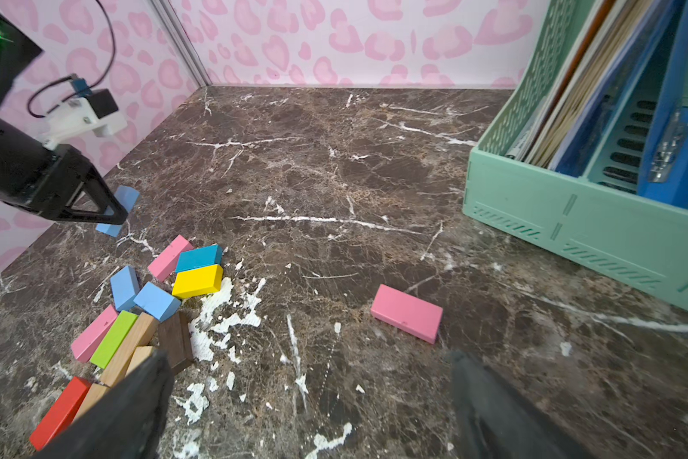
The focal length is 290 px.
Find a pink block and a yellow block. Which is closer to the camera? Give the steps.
Pink block: pixel (408, 312), depth ≈ 27.1 cm
Yellow block: pixel (196, 282), depth ≈ 37.0 cm
Comparison: 27.1 < 37.0
Closer to the camera: pink block
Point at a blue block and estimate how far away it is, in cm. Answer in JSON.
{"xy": [159, 303], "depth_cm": 36.6}
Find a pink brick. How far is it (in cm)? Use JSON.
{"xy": [87, 341], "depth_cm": 36.3}
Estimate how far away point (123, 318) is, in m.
0.369
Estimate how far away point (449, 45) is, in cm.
47.6
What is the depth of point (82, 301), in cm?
43.1
